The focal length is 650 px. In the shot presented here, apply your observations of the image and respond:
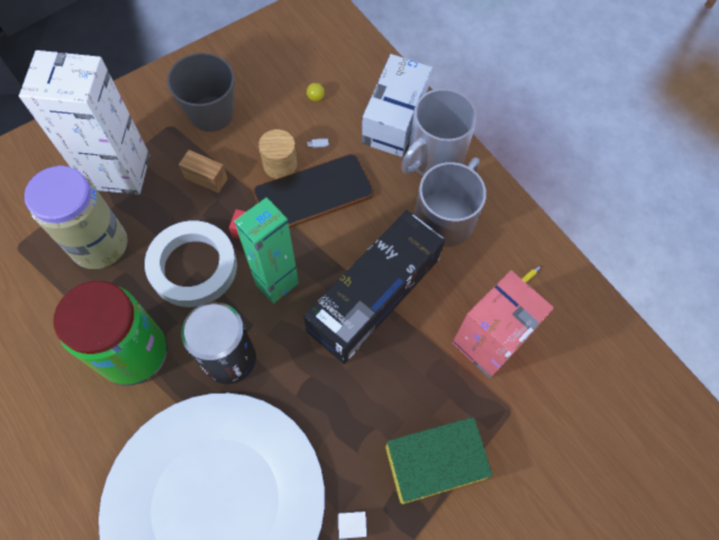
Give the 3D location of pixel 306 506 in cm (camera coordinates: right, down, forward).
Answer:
(-6.1, 27.2, 75.1)

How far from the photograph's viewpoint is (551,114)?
1930mm

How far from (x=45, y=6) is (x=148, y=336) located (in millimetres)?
1662

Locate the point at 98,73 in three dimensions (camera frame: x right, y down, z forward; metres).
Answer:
(-0.295, -0.223, 0.755)

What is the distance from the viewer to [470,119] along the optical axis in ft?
2.938

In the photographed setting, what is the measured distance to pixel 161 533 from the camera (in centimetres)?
74.6

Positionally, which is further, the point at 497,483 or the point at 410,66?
the point at 410,66

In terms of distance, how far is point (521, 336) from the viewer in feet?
2.382

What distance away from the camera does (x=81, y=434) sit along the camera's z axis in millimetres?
794

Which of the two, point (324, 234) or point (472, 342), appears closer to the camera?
point (472, 342)

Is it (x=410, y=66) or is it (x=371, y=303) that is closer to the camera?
(x=371, y=303)

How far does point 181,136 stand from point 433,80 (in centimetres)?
118.3

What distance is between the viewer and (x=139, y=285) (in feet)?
2.844

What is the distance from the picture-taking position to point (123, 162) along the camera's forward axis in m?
0.849

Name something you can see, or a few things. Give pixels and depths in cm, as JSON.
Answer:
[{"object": "block", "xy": [203, 171], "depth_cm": 89.3}, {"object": "mug", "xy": [451, 200], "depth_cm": 92.4}, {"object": "box", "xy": [501, 323], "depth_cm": 73.2}, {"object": "jar", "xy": [75, 216], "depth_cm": 75.7}]

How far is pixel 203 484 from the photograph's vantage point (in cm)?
76.7

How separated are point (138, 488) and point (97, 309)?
0.218 m

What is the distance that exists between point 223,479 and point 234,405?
86 mm
